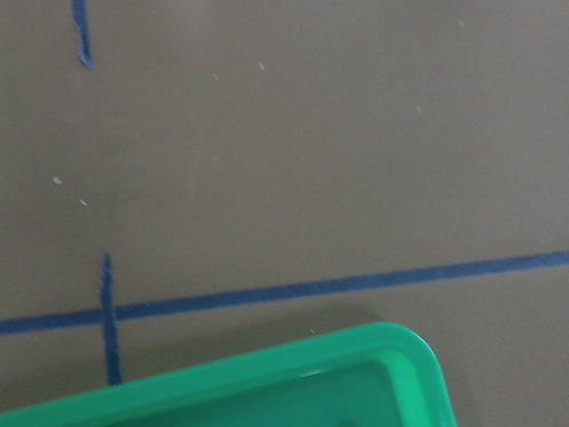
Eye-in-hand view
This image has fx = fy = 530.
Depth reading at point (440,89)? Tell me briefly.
Point (440,89) appears at a camera distance of 410 millimetres.
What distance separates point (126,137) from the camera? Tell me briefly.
The camera is separated from point (126,137) by 372 millimetres.
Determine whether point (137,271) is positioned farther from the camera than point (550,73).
no
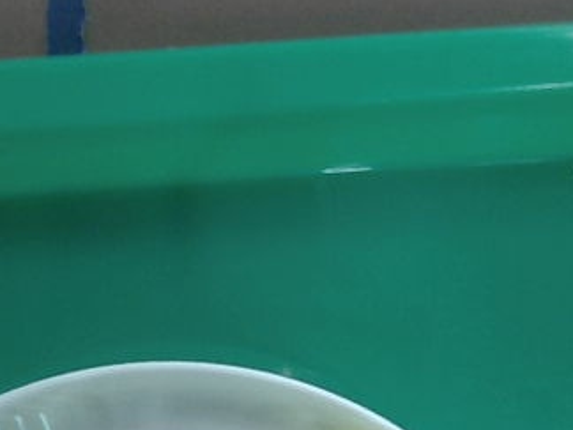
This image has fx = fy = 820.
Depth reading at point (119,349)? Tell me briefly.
Point (119,349) appears at a camera distance of 192 millimetres.
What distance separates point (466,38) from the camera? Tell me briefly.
The camera is separated from point (466,38) by 175 millimetres.
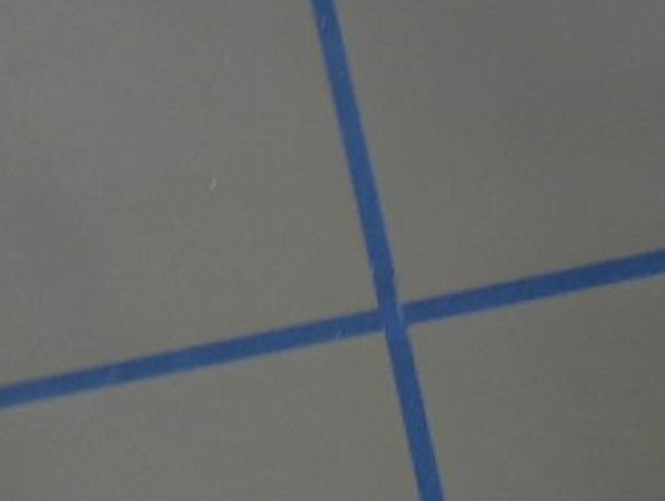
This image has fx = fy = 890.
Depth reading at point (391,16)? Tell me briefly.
Point (391,16) appears at a camera distance of 379 millimetres.
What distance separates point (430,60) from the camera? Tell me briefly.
The camera is separated from point (430,60) by 374 millimetres.
